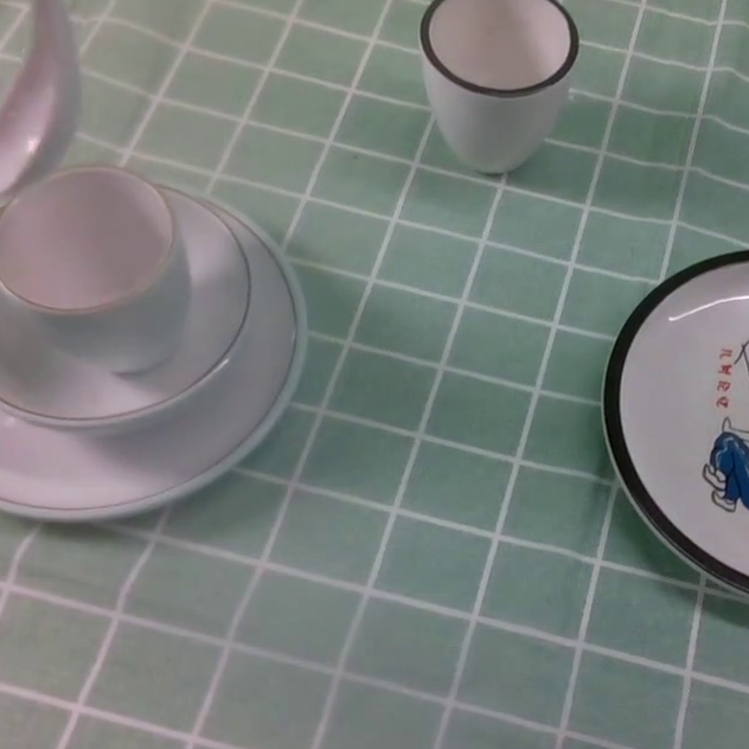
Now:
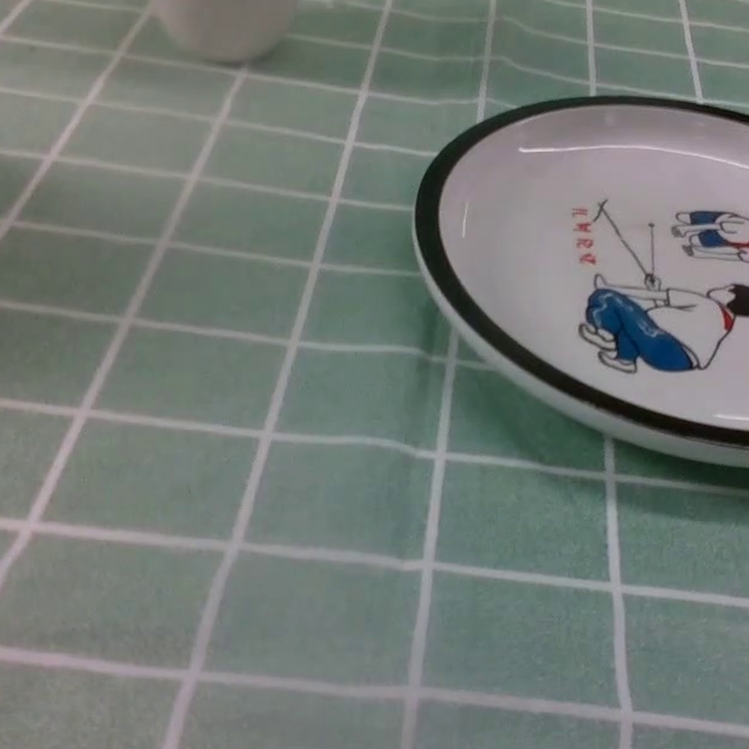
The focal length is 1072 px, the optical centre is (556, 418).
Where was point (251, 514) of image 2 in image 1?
[484, 596]
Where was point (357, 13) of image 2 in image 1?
[592, 106]
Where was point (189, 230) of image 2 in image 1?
[458, 354]
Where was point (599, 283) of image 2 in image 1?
[725, 427]
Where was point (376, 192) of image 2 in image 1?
[584, 318]
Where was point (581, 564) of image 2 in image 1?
[670, 653]
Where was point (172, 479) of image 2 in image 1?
[443, 566]
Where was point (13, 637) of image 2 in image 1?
[364, 668]
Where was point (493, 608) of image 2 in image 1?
[613, 679]
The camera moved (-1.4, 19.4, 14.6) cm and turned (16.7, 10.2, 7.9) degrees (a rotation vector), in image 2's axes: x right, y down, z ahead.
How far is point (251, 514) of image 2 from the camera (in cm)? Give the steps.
Same point in image 1: (484, 596)
Lens distortion: small
Without the rotation = (484, 596) rotated by (-16.7, -10.2, -7.9) degrees = (322, 978)
Parallax in y = 978 - 514 = 464 px
Pixels from centre = 978 - 418 = 560 px
Depth = (focal length * move down - pixels from centre * move ahead) / parallax = (1072 * 19.4 - 560 * 14.6) / 464 = (20796.8 - 8176) / 464 = 12620.8 / 464 = 27.2 cm
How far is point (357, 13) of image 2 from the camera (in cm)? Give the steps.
Same point in image 1: (592, 106)
Lens distortion: small
Without the rotation = (592, 106) rotated by (-16.7, -10.2, -7.9) degrees = (381, 436)
Parallax in y = 436 - 13 = 423 px
Pixels from centre = 436 - 418 = 18 px
Depth = (focal length * move down - pixels from centre * move ahead) / parallax = (1072 * 19.4 - 18 * 14.6) / 423 = (20796.8 - 262.8) / 423 = 20534 / 423 = 48.5 cm
